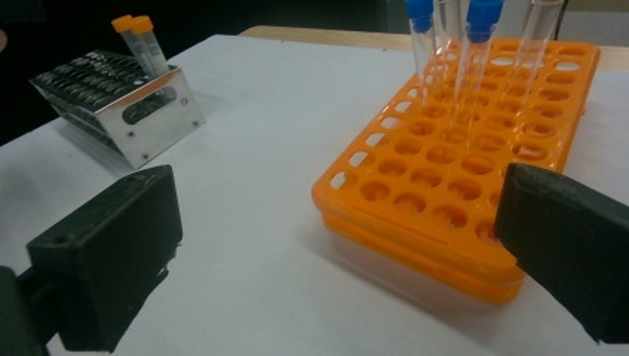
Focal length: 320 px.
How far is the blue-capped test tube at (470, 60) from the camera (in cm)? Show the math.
Real span ~ 1.3 cm
Endpoints: (461, 59), (486, 64)
Span in pixels = sqrt((486 - 461)**2 + (64 - 59)**2) = 25 px
Distance = focal length * real span / span in pixels = 320 * 1.3 / 25 = 16.6 cm
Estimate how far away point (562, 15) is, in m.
1.22
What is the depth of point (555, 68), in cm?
25.2
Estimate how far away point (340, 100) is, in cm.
37.5
